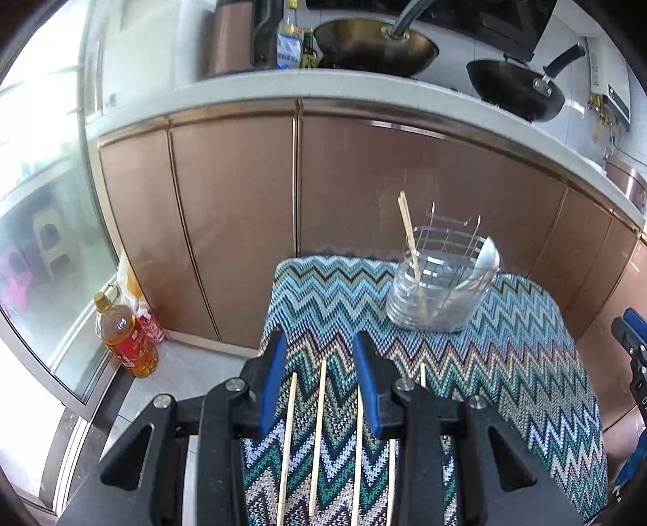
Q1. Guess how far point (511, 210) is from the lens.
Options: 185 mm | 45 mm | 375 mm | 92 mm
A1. 375 mm

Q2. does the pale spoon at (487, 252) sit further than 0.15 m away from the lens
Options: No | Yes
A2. Yes

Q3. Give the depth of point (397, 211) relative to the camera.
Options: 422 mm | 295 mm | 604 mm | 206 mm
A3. 422 mm

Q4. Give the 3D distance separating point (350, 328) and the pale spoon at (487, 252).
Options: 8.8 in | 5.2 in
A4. 8.8 in

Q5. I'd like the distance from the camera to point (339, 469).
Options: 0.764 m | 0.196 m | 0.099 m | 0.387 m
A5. 0.196 m

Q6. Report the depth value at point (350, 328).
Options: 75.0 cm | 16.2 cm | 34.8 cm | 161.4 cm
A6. 34.8 cm

